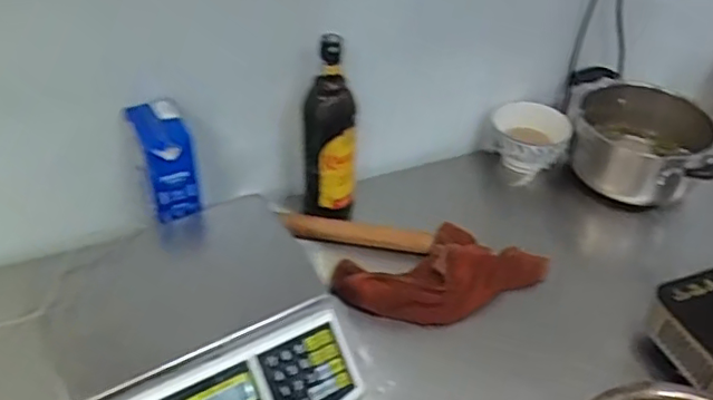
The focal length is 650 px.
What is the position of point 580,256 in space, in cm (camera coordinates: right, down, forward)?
(38.7, 9.8, 112.2)

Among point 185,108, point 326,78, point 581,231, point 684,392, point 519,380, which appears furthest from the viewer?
point 581,231

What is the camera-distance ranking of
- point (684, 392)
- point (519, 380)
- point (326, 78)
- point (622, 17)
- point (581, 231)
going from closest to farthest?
point (684, 392) → point (519, 380) → point (326, 78) → point (581, 231) → point (622, 17)

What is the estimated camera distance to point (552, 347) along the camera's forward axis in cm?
81.7

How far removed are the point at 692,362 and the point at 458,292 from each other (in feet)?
0.926

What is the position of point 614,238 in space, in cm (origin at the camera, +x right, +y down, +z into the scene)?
(43.4, 6.6, 109.5)

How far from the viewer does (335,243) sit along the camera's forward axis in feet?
3.158

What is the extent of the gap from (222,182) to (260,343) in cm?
43.8

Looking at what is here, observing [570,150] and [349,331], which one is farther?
[570,150]

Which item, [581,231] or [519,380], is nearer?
[519,380]

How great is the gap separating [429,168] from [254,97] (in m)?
0.355

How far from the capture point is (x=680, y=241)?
3.586 ft

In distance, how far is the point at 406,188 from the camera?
1.170m

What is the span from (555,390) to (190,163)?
526 millimetres

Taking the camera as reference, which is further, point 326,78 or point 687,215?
point 687,215

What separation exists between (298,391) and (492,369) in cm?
24.5

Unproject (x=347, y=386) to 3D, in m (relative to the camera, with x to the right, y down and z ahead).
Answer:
(-0.010, 0.202, 0.712)

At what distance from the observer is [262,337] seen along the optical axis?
0.691 meters

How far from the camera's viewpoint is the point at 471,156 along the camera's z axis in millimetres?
1155

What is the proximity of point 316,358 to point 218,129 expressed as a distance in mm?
446

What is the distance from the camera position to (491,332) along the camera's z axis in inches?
31.99

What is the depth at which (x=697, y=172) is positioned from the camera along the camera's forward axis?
949mm

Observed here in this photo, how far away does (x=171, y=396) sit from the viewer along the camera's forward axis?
646 millimetres
